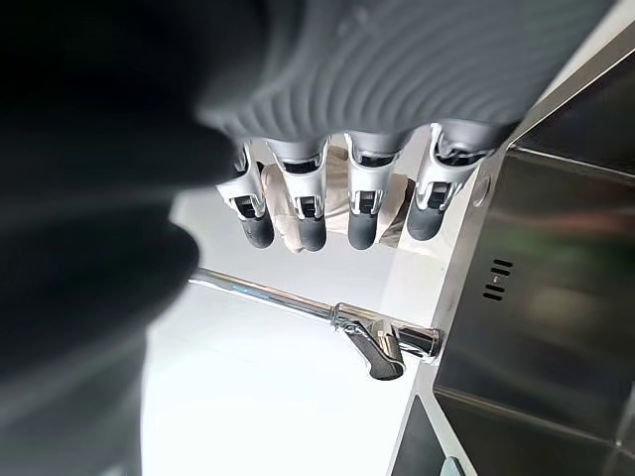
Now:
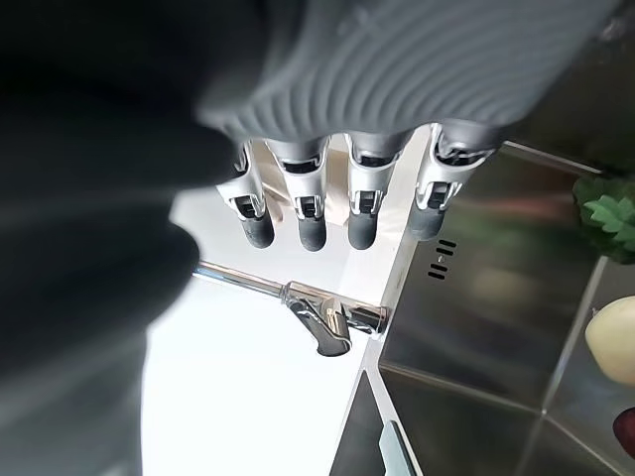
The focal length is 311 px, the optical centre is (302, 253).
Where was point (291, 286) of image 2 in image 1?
[340, 307]
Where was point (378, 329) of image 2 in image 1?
[431, 352]
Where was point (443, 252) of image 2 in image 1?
[498, 272]
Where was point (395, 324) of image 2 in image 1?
[449, 348]
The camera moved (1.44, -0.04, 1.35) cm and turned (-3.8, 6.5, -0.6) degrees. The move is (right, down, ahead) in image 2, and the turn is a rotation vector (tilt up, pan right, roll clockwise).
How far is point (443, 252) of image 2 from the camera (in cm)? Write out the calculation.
Same point in image 1: (498, 272)
Lens distortion: small
With the camera's turn undone = (498, 272) rotated by (3.8, -6.5, 0.6) degrees = (451, 253)
Parallax in x = 451 − 443 = 8 px, too small to triangulate
Depth ≈ 39.8 cm
